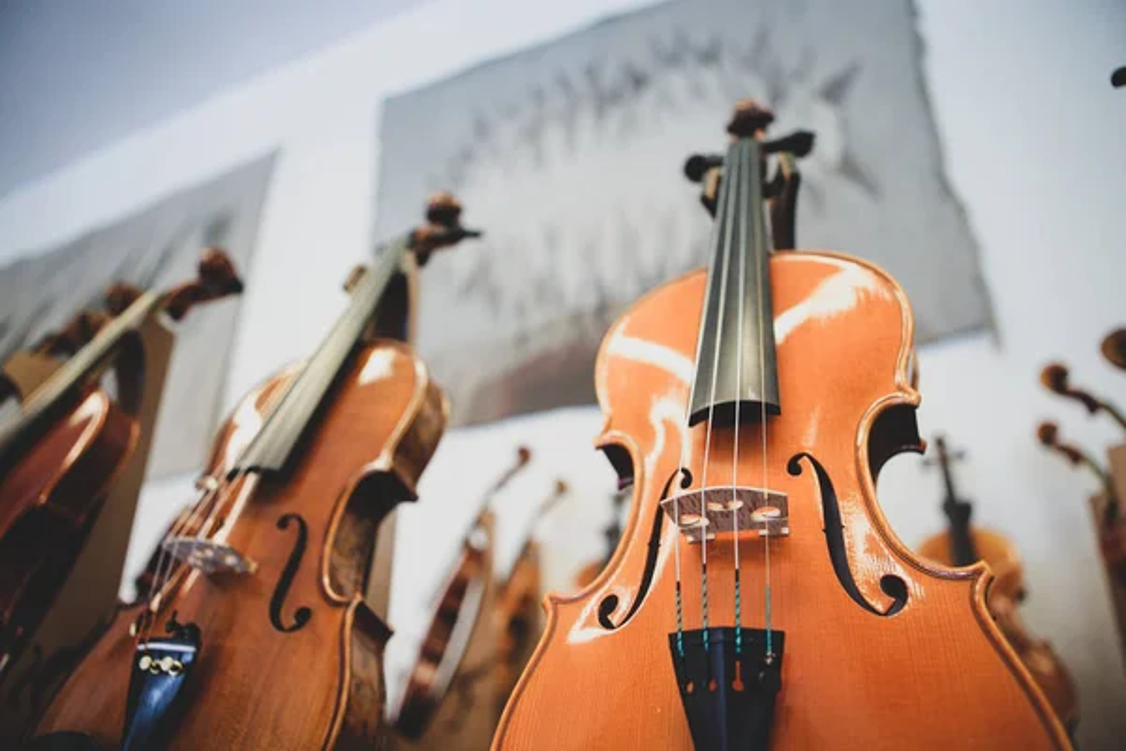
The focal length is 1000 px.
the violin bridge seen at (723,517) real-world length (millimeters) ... 46
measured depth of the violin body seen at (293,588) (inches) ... 17.5
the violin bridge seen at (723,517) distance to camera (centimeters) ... 37.6
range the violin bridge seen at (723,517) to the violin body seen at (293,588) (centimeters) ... 19.7
